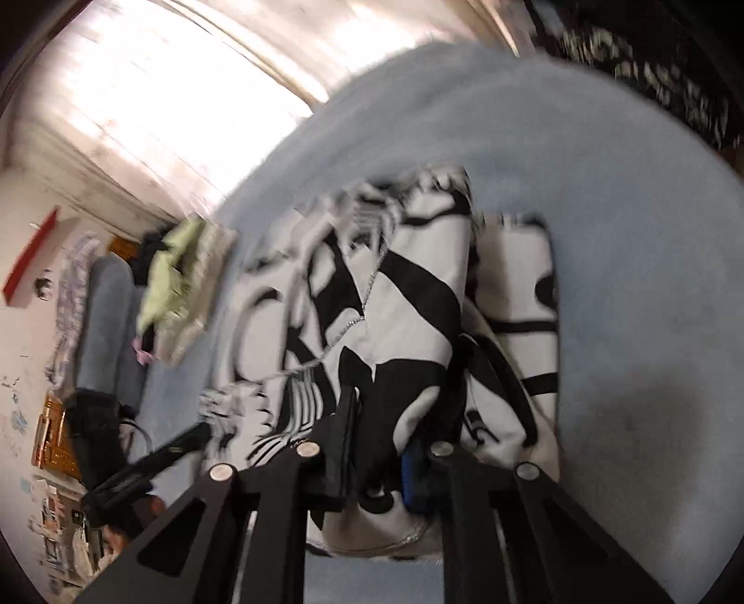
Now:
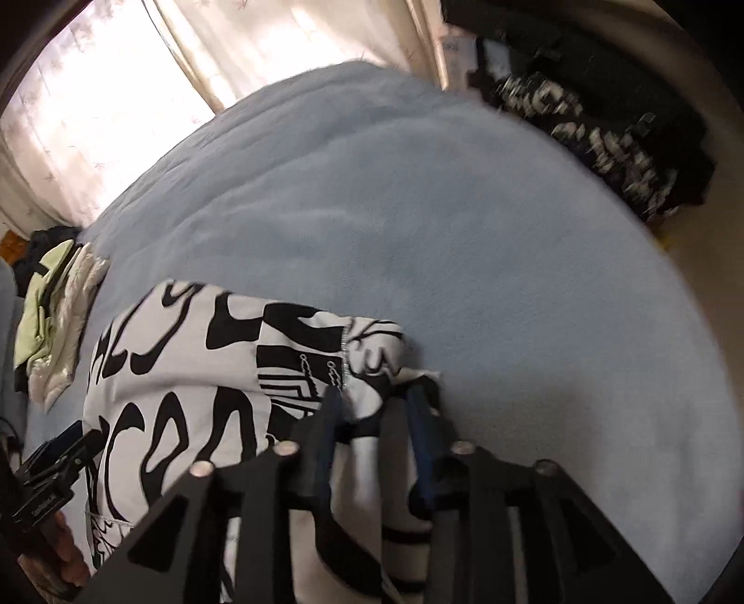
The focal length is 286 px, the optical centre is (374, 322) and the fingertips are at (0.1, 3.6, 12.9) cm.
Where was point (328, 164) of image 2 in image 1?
[434, 117]
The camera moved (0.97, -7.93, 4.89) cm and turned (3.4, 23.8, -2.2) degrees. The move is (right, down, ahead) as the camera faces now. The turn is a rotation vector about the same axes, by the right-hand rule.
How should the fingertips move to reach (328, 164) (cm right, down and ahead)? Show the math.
In image 1: (434, 117)
Lens distortion: too large to triangulate
Estimated depth: about 27.2 cm
Right of the camera: about -5.0 cm
Down from the camera: about -17.0 cm
Offset = (right, down, depth) - fingertips = (-5.0, -17.0, 27.2) - (0.1, 3.6, 12.9) = (-5.1, -20.6, 14.3) cm
Would the fingertips close on that exact spot? no
